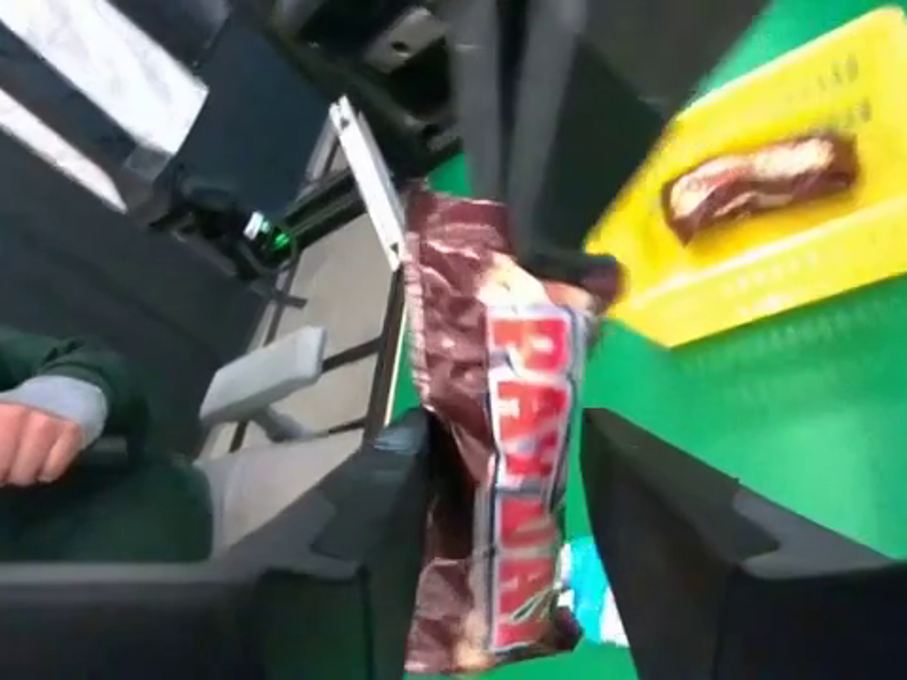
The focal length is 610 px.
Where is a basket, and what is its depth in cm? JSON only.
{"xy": [862, 84], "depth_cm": 28.2}
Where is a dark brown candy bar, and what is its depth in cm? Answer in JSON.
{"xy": [802, 169], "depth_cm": 28.3}
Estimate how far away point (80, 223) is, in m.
1.94
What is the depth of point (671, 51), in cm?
10.7
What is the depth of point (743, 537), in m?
0.06
